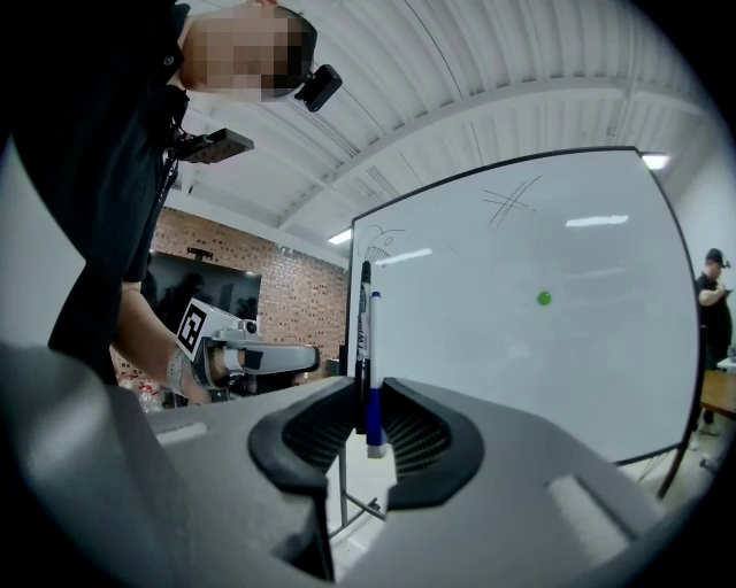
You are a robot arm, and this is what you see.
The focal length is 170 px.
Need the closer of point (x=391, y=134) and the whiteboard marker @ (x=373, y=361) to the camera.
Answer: That would be the whiteboard marker @ (x=373, y=361).
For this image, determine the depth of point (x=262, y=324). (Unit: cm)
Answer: It's 225.6 centimetres away.
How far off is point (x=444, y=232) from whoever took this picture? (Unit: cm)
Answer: It's about 50.3 centimetres away.
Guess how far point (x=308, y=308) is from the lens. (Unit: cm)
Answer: Point (x=308, y=308) sits about 287.2 centimetres away.
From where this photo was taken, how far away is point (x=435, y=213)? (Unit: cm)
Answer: Depth: 53.2 centimetres.
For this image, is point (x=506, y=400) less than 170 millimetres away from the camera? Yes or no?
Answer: No.
